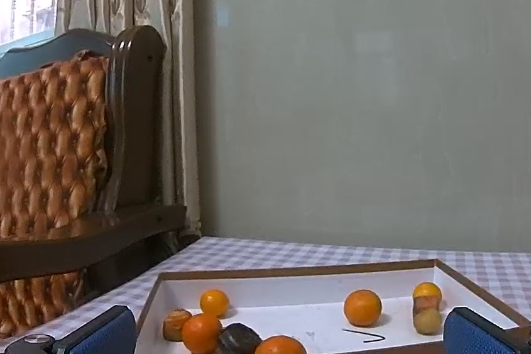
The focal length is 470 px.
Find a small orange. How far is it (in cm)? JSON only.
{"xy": [276, 346], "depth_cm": 35.6}
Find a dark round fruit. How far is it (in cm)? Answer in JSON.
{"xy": [237, 340], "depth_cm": 38.4}
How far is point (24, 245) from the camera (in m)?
0.48
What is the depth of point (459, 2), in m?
0.72
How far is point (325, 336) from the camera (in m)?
0.45
